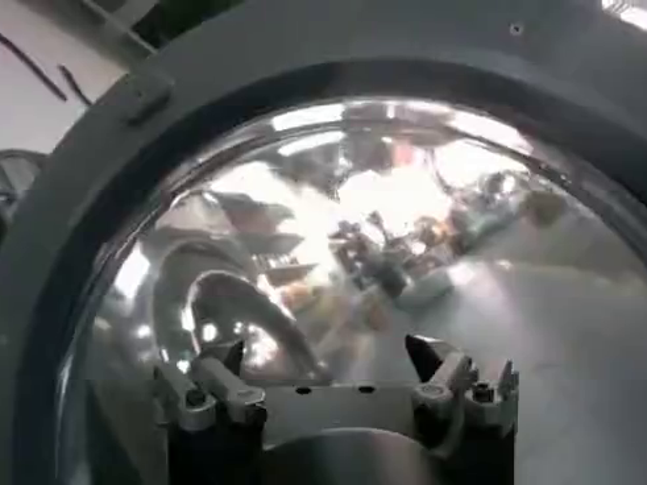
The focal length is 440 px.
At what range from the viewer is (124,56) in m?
3.782

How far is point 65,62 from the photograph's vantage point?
2.748 meters

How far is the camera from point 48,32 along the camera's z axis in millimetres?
2770

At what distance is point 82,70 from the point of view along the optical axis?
287.9cm

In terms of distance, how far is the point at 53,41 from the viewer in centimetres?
277.1

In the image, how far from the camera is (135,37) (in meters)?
4.092
